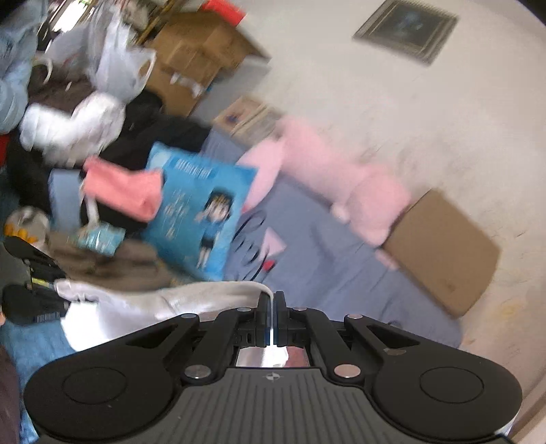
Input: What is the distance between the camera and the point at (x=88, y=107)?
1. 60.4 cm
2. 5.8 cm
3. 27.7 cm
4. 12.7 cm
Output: 1
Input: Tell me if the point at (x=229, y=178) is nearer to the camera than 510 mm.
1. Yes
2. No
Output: 2
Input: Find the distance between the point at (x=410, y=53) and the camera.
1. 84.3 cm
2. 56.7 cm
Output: 1
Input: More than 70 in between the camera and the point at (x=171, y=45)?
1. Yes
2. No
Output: 2
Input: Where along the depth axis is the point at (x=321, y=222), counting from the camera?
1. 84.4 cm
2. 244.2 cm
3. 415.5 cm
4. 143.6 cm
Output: 1
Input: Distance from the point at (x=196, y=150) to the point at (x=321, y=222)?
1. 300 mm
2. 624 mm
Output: 2
